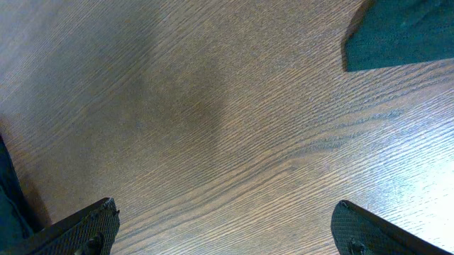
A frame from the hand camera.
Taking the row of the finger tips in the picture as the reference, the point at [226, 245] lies below it.
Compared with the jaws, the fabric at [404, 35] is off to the right.
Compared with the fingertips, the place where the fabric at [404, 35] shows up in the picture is higher.
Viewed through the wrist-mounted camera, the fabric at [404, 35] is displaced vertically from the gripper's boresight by 2.4 inches up.
